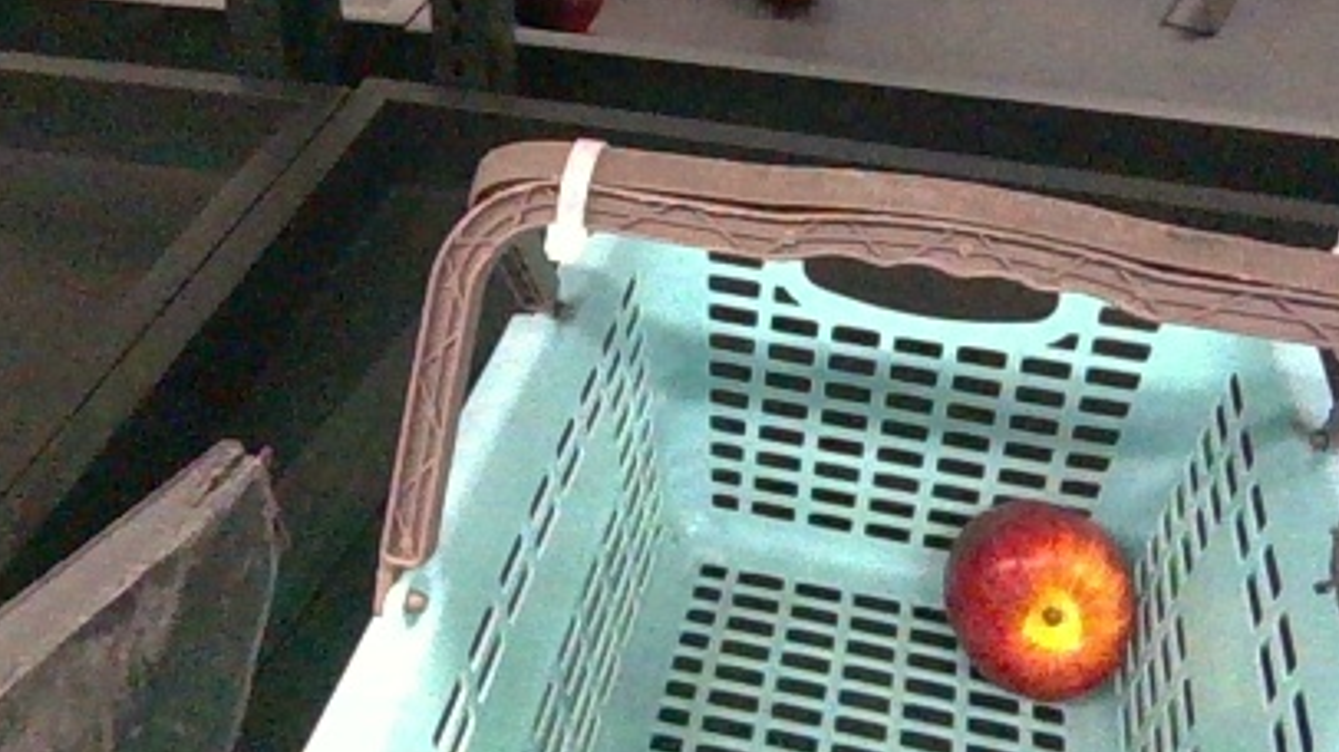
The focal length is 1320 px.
Operator: Would a ruler show the red apple seen at <1043, 595> as wider than 0.18m?
(A) No (B) Yes
Robot: (A)
Operator: From this vantage point, how far off is the red apple seen at <1043, 595>?
(A) 0.286m (B) 0.533m (C) 0.994m
Robot: (B)
Operator: what is distance of the basket seen at <615, 720> to the camera
(A) 0.937m (B) 0.180m (C) 0.541m (D) 0.312m
Robot: (C)
